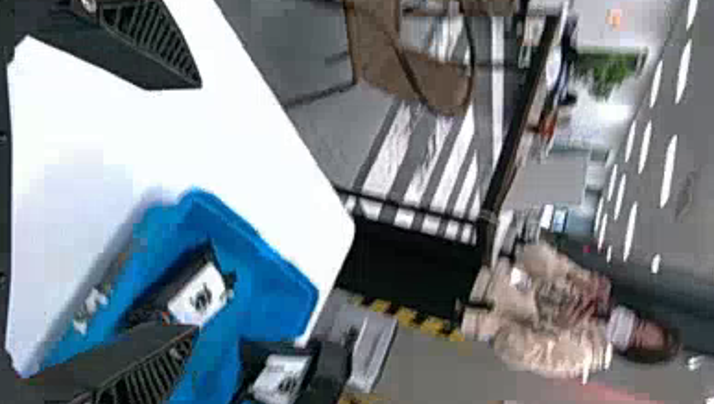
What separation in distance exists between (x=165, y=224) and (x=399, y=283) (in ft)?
4.981

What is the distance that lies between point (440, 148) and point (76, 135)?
3.764 meters

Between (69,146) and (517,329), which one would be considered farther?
(517,329)

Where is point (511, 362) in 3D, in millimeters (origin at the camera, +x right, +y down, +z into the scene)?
(582, 606, 1502)

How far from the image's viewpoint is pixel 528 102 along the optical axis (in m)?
1.583

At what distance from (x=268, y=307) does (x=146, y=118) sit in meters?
0.336

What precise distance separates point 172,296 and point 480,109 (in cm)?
521.7

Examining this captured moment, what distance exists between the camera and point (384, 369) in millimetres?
2445

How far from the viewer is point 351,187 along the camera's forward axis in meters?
2.446

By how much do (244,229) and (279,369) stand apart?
0.163 m

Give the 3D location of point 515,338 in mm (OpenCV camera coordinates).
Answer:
(589, 509, 1486)

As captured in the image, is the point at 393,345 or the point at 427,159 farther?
the point at 427,159

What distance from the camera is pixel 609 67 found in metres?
7.889

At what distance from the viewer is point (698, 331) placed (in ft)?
5.142

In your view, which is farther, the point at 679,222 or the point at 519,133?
the point at 679,222

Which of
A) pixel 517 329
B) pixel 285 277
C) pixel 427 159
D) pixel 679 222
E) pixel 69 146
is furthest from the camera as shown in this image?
pixel 679 222

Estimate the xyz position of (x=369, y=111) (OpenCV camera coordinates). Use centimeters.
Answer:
(7.7, -55.7, 247.3)

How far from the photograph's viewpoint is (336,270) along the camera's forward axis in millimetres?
812

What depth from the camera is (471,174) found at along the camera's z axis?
547.7 centimetres

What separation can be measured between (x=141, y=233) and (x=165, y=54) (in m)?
0.305

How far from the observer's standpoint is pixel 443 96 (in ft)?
4.927

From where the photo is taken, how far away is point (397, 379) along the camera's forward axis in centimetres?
240.1

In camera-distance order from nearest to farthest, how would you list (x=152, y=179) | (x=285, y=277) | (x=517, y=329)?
1. (x=152, y=179)
2. (x=285, y=277)
3. (x=517, y=329)
